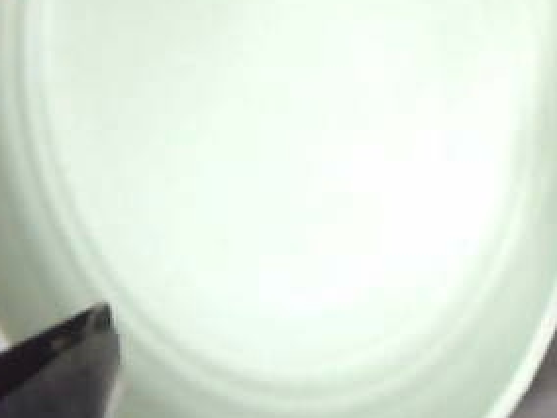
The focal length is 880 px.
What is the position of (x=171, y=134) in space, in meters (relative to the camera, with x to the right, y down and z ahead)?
(-0.027, -0.019, 0.235)

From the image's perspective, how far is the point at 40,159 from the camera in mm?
263

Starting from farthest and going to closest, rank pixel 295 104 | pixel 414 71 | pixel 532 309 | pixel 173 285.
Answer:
pixel 173 285
pixel 295 104
pixel 414 71
pixel 532 309

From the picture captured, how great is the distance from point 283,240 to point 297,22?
5.3 cm

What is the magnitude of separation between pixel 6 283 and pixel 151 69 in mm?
75

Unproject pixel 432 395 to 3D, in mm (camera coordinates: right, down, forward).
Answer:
(33, 40, 189)

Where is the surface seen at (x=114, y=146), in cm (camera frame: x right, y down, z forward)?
(-4.3, -1.7, 25.0)

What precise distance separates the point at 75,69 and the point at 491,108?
126 mm

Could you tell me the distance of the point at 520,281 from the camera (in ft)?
0.565

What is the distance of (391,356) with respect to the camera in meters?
0.201

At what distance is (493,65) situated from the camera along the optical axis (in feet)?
0.571

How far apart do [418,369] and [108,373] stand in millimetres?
84

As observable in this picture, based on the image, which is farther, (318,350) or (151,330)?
(151,330)

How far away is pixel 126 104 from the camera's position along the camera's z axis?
0.802ft

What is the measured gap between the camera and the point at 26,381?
0.361 feet

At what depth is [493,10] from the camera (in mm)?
171

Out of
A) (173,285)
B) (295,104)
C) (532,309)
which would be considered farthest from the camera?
(173,285)

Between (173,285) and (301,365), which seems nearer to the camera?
(301,365)

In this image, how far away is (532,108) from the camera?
17.0cm

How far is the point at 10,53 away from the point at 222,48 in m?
0.069

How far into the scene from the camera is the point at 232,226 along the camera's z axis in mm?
228
